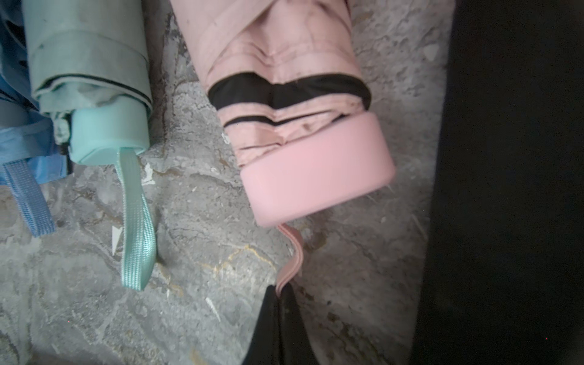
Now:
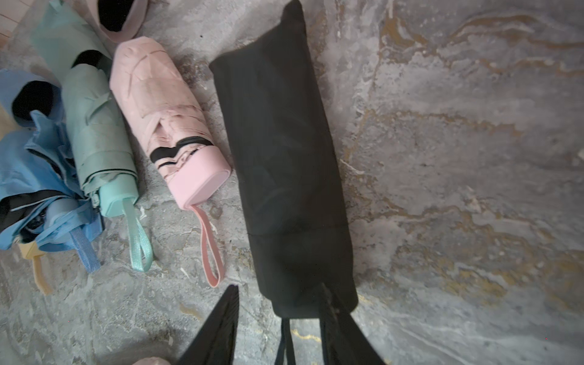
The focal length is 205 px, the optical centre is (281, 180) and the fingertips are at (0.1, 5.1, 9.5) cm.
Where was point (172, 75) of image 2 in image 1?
out of view
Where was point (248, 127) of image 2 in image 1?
out of view
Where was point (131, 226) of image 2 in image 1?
[134, 209]
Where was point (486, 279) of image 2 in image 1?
out of view
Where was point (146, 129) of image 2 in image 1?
[225, 12]
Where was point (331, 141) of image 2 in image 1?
out of view
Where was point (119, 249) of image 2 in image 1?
[94, 216]
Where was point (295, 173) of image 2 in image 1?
out of view
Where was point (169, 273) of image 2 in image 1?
[182, 295]
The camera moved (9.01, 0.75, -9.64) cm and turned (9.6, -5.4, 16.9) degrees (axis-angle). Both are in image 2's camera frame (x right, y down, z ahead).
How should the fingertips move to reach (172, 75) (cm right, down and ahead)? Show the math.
In image 1: out of view, so can't triangulate
Estimated depth ~ 18.8 cm
Right of the camera ~ -10.0 cm
Down from the camera ~ -9.0 cm
Offset = (right, down, depth) - fingertips = (-10.0, -9.0, 18.8) - (0.1, 5.1, 9.5) = (-10.1, -14.1, 9.3) cm
Would the fingertips close on that exact spot? no
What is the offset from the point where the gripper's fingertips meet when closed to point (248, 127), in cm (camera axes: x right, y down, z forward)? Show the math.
In image 1: out of view, so can't triangulate
Estimated depth ~ 13.7 cm
Right of the camera ~ -2.2 cm
Down from the camera ~ -3.3 cm
Offset = (right, down, depth) - fingertips = (-2.2, -3.3, 13.7) - (0.1, 5.1, 9.5) = (-2.3, -8.4, 4.2) cm
Would the fingertips close on that exact spot? no
